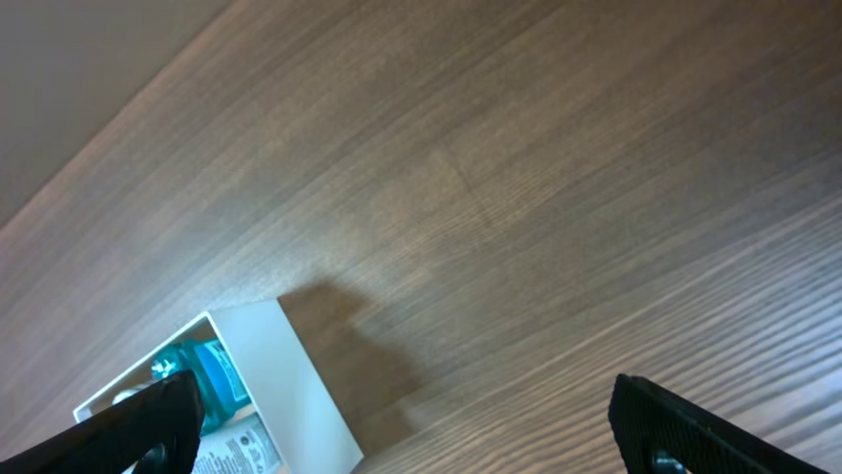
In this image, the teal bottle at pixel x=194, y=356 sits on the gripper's left.
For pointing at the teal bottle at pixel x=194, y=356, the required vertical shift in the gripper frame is down.
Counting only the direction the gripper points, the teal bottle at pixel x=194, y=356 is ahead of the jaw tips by 20.2 cm.
